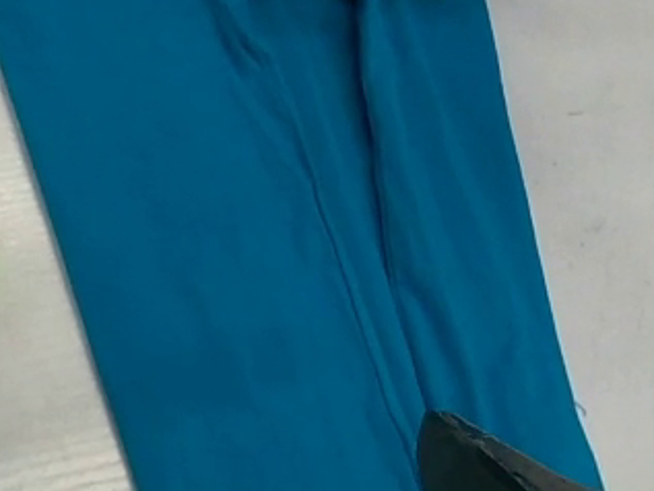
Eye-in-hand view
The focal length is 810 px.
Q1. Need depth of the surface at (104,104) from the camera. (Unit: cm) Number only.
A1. 28.2

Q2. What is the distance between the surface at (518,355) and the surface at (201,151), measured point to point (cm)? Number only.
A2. 17.4

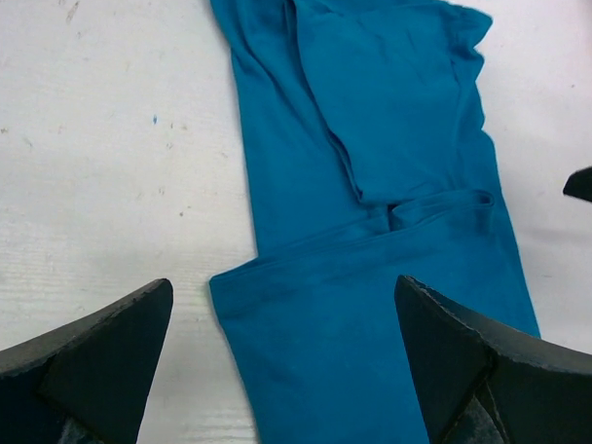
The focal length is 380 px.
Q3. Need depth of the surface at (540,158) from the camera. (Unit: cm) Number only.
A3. 38.1

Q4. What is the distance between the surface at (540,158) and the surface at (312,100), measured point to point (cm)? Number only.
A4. 26.0

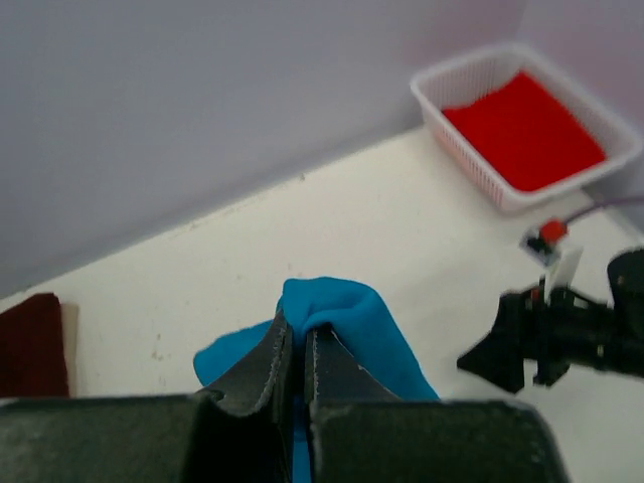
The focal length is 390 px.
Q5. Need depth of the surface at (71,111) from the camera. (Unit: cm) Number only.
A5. 53.7

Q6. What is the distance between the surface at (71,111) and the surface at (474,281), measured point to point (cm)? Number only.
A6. 65.5

